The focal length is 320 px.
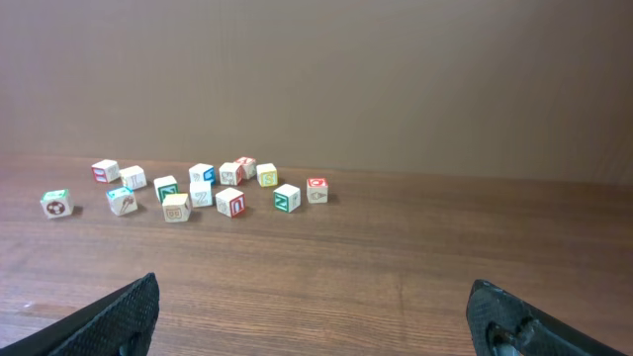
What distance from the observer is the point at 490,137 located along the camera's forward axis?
22.99 inches

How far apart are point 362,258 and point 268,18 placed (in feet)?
1.34

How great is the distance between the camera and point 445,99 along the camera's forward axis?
56.1 centimetres

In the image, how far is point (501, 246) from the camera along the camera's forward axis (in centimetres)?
42.1

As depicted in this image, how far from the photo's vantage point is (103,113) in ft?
2.06

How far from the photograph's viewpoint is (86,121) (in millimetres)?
639

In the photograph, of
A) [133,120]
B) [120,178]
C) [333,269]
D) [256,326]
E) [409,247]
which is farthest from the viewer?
[133,120]

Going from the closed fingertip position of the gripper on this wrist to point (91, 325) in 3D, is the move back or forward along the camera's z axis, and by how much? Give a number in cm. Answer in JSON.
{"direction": "back", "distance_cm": 2.8}

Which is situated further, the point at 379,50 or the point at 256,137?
the point at 256,137

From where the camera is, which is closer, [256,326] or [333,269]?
[256,326]

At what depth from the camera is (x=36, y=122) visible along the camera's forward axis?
0.65 meters

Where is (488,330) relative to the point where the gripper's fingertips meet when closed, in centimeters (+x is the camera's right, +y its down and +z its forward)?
(4.7, 0.6, -1.0)

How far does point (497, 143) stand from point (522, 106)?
75 millimetres

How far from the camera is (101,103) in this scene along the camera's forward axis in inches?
24.43

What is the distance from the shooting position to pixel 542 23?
1.630 ft

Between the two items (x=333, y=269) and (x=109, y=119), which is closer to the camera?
(x=333, y=269)

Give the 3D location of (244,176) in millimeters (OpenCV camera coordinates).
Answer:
(-125, -1, 584)

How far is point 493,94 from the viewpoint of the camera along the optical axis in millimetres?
550

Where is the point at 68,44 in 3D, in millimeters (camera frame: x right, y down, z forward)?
(-443, -241, 575)

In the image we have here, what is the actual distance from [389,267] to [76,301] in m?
0.34

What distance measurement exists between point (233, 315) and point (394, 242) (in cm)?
22.1

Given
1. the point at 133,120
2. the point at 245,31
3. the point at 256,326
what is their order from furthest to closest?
1. the point at 133,120
2. the point at 245,31
3. the point at 256,326

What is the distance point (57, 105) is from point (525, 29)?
33.74 inches

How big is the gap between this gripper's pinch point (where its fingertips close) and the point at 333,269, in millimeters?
292

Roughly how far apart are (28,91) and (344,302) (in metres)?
0.72

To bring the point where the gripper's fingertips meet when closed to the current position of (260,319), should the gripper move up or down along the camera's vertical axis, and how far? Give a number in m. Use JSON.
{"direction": "down", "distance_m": 0.104}

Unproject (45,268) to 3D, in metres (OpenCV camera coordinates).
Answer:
(-0.309, 0.106, 0.368)
